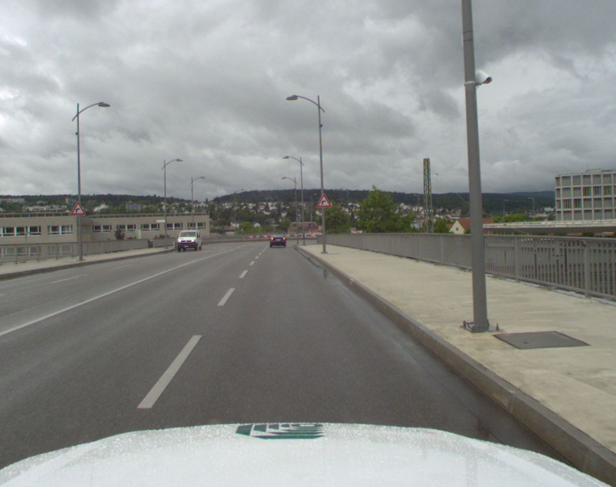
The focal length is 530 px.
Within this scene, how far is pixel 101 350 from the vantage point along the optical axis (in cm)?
646

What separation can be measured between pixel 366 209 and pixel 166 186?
66.8 feet

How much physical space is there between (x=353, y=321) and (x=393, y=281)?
14.6ft

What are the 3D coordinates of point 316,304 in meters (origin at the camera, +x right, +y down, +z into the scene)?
(0.15, 1.14, 10.36)

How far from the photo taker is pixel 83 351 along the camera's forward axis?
643cm

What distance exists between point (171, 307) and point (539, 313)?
6.27 m

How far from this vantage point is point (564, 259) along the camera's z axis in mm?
9518

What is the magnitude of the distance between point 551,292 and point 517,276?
1.65 m

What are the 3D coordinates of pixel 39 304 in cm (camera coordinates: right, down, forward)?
(-557, 123, 1072)

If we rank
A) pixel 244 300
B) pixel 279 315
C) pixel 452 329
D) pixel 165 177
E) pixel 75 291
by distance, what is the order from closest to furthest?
pixel 452 329
pixel 279 315
pixel 244 300
pixel 75 291
pixel 165 177

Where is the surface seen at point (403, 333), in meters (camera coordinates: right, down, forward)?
(1.28, 1.20, 7.43)

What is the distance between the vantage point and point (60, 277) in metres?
17.8

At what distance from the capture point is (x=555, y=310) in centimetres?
788

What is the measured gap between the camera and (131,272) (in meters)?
18.9

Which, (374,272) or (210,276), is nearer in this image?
(374,272)

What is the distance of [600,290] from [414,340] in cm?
329

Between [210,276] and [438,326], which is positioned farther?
[210,276]

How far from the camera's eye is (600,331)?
6.46 metres

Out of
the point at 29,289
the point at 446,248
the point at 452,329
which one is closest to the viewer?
the point at 452,329

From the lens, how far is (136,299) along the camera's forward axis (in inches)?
436

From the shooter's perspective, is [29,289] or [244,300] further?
[29,289]

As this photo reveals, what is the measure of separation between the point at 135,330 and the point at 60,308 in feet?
9.96

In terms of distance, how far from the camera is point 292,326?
797 centimetres
